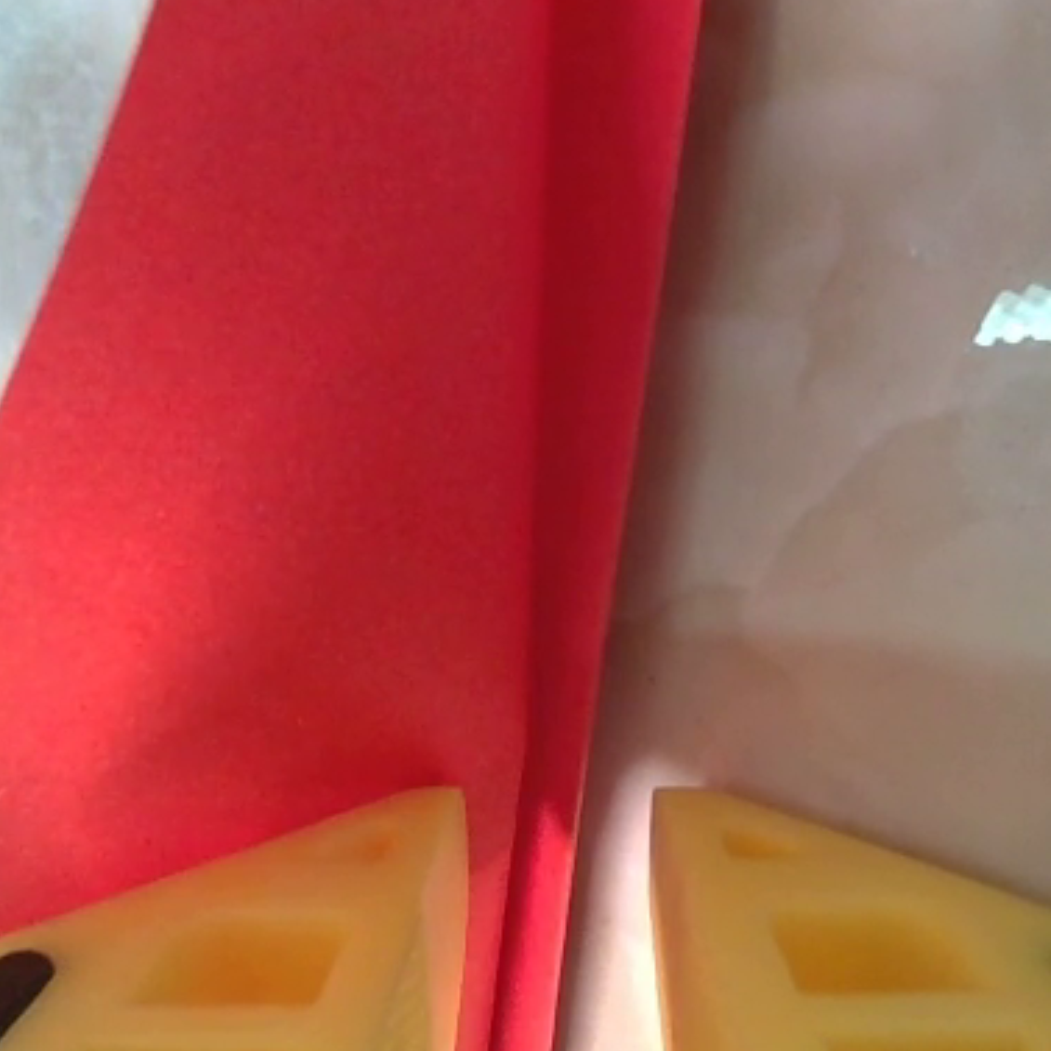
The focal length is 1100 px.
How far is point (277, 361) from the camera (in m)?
0.077
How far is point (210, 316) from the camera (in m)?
0.075
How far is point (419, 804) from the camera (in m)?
0.084
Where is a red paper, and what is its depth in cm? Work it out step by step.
Position in the image: (280, 553)
Endpoints: (25, 353), (630, 440)
Size in the image = √((630 - 25)² + (440 - 353)²) = 611 px
Physical size ≈ 4.4 cm
Distance = focal length × physical size / size in the image = 1100 × 4.4 / 611 = 7.9 cm
